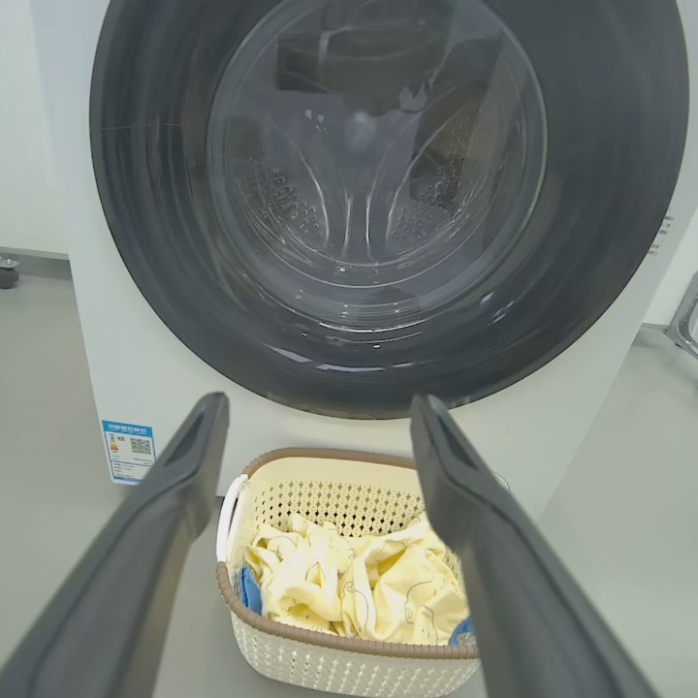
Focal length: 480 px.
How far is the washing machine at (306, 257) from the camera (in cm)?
43.2
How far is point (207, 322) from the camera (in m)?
0.46
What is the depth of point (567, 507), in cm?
71.0
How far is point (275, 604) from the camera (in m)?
0.45
